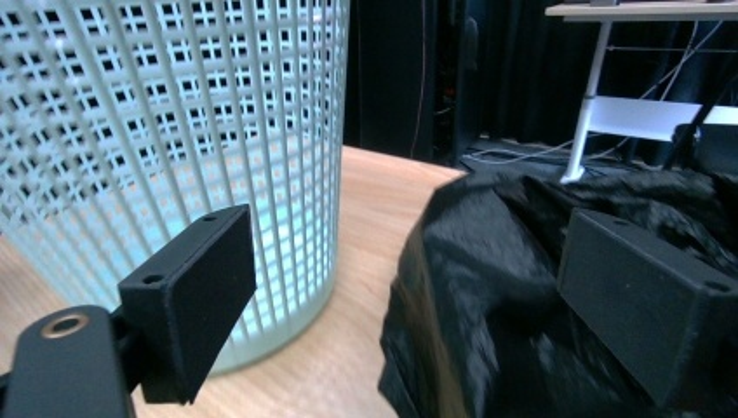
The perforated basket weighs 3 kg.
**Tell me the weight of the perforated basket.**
The perforated basket weighs 3 kg.

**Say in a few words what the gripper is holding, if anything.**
Nothing

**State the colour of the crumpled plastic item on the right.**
The crumpled plastic item is black.

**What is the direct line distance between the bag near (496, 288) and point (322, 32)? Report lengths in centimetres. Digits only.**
14.2

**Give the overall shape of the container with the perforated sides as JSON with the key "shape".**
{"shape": "round, tapering towards the base"}

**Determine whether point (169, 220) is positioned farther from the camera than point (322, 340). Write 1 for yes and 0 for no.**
0

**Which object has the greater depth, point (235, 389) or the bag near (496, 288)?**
point (235, 389)

